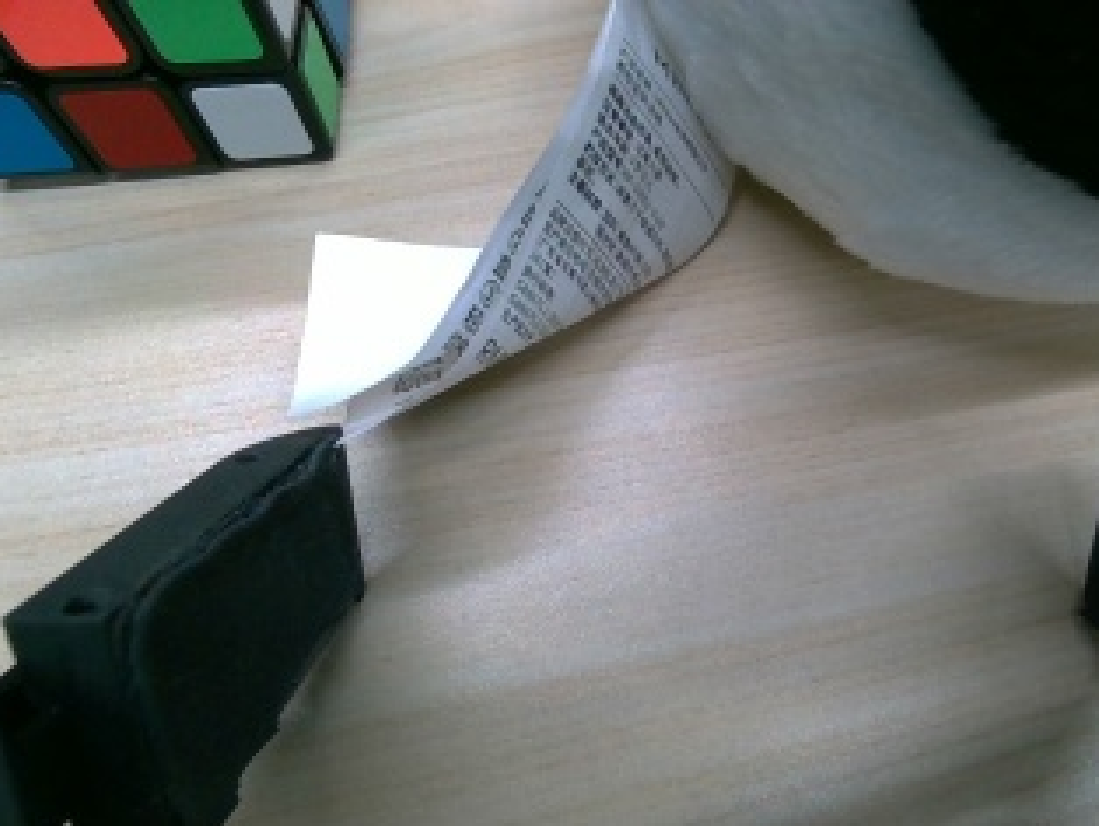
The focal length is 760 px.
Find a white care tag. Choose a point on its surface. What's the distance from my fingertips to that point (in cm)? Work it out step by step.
Where the fingertips would meet: at (722, 471), depth ≈ 11.4 cm
White care tag: at (614, 215), depth ≈ 10.1 cm
Ahead = object depth - fingertip depth = 10.1 - 11.4 = -1.3 cm
Right of the fingertips ≈ -1.5 cm
Down from the fingertips ≈ -3.5 cm
Total distance = sqrt(ahead^2 + right^2 + down^2) = sqrt((-1.3)^2 + (-1.5)^2 + (-3.5)^2) = 4.0 cm
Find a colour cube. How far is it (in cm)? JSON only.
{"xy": [71, 89], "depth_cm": 11.2}
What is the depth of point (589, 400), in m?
0.109
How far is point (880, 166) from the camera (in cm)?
8.1
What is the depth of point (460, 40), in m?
0.146
